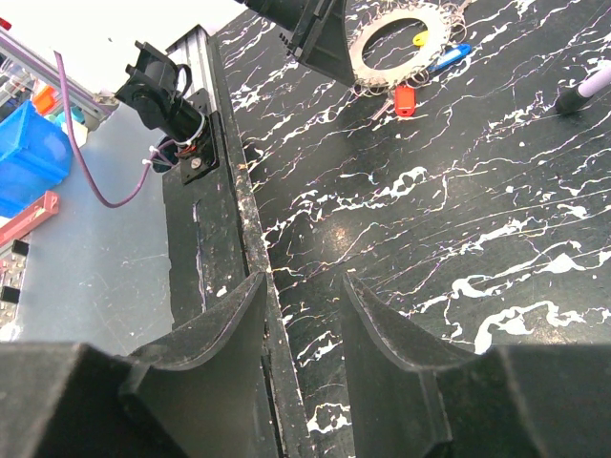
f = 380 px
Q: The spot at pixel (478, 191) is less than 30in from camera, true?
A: yes
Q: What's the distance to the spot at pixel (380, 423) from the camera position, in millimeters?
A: 73mm
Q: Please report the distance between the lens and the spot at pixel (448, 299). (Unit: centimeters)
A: 32.7cm
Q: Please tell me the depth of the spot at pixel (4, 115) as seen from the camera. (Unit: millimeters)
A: 1211mm
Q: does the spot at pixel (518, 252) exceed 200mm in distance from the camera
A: yes
